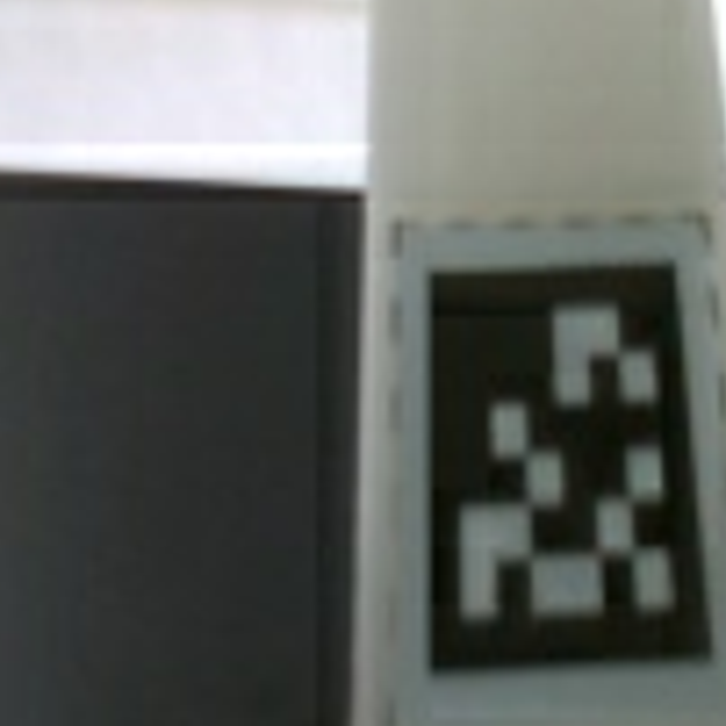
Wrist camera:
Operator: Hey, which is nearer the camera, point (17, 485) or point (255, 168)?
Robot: Point (255, 168) sits closer.
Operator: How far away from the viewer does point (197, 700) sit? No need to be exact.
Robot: It's about 12 inches away.
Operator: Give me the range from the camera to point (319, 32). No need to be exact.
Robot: Roughly 6 inches.
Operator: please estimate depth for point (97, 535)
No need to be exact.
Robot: It's 11 inches away.
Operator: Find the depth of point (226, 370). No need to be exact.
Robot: Estimated at 10 inches.
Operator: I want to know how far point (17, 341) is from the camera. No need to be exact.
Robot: Around 10 inches.
